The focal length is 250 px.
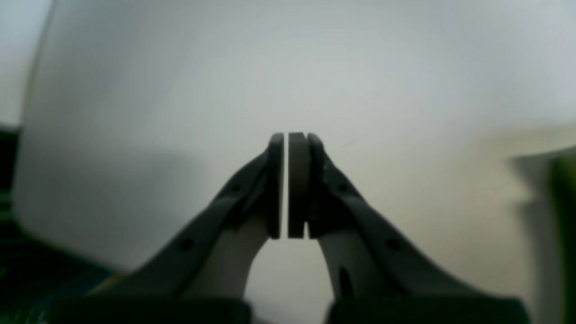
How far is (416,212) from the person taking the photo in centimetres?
20.8

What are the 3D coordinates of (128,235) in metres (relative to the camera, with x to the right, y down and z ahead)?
(-0.199, 0.086, 0.294)

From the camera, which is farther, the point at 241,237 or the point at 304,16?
the point at 304,16

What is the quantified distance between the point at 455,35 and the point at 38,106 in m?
0.551

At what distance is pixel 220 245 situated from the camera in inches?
2.60

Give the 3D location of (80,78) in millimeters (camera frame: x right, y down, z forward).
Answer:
(-300, -122, 341)

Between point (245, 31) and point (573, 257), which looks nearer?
point (573, 257)

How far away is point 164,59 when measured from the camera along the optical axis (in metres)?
0.303

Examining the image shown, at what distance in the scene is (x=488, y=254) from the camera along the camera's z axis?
191 millimetres

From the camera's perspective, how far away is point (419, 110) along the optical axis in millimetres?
216

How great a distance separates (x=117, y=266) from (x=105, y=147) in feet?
0.496

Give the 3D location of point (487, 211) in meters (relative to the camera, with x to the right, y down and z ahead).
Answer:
(0.155, 0.038, 0.194)

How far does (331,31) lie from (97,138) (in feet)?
1.066

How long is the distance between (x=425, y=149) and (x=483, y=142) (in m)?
0.044

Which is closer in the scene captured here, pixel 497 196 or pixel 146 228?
pixel 497 196

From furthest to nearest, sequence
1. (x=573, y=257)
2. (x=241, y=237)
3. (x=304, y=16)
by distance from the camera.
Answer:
(x=304, y=16), (x=573, y=257), (x=241, y=237)

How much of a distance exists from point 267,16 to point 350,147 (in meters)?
0.174

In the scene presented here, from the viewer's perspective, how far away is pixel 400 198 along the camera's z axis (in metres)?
0.213

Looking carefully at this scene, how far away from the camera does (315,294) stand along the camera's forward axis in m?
0.226

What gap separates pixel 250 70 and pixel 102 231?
0.272 m

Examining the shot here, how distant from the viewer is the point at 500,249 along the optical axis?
0.189 metres

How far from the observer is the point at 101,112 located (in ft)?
1.066

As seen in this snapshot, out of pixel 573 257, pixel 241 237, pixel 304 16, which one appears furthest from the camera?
pixel 304 16
